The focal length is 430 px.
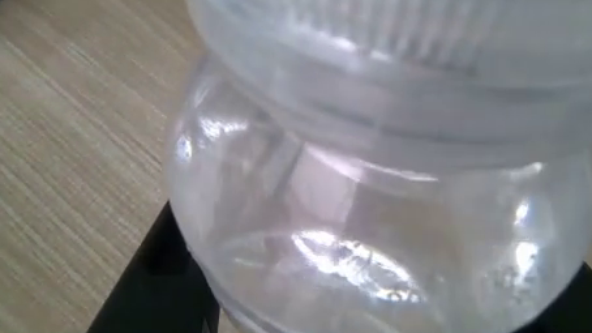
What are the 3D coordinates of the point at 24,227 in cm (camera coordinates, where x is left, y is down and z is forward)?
(14.8, 3.4, 23.1)

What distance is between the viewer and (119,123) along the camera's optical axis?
0.255m

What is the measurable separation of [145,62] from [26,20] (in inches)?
3.54

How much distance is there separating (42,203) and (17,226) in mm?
17

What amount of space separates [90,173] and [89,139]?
22 millimetres

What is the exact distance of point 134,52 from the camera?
27.4cm

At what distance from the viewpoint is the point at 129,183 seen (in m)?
0.241

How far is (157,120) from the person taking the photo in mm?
257

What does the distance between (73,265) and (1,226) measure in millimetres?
48

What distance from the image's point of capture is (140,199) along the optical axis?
238 mm

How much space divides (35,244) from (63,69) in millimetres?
111

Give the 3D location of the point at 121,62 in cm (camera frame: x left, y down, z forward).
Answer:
(11.1, -6.7, 27.1)

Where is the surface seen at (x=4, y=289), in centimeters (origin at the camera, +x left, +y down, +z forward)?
(15.1, 6.4, 21.9)

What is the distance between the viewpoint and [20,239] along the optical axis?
0.749ft

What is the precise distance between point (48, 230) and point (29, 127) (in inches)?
2.66

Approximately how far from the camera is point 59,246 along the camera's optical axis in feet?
0.747

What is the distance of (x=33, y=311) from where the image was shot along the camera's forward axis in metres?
0.215

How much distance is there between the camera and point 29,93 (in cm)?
26.1
